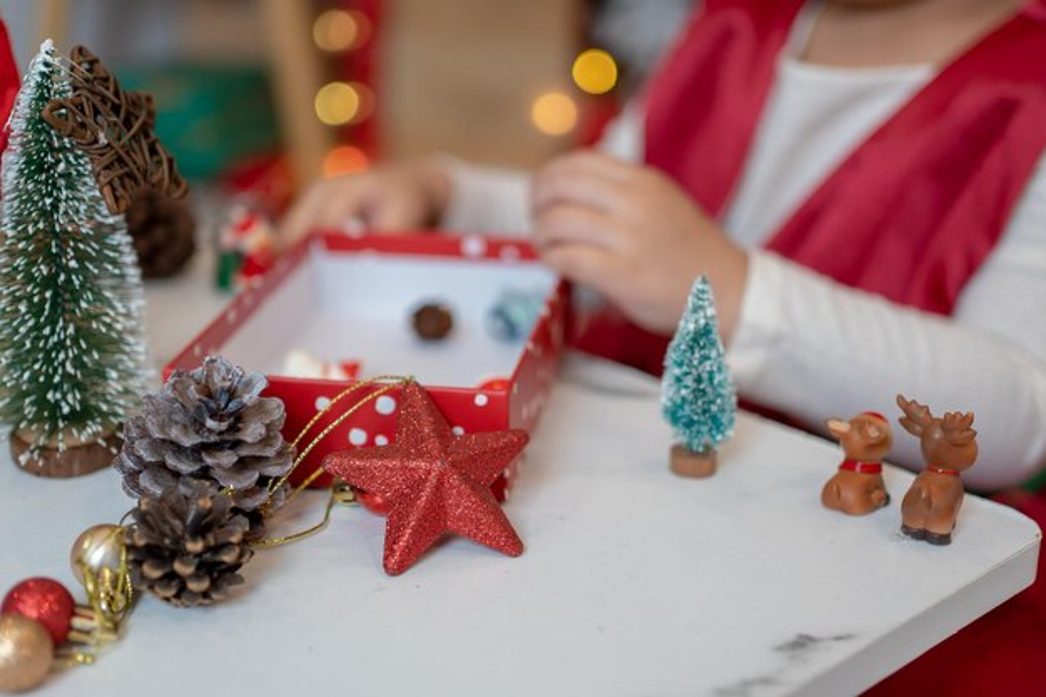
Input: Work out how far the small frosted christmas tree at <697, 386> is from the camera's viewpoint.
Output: 0.582 m
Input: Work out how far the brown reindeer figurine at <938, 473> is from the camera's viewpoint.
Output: 0.549 m
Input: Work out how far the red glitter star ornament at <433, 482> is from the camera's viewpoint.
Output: 0.539 m
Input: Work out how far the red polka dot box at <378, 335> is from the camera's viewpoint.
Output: 0.707 m
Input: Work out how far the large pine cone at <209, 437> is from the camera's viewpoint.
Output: 0.525 m
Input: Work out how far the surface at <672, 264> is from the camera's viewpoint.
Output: 0.663 m
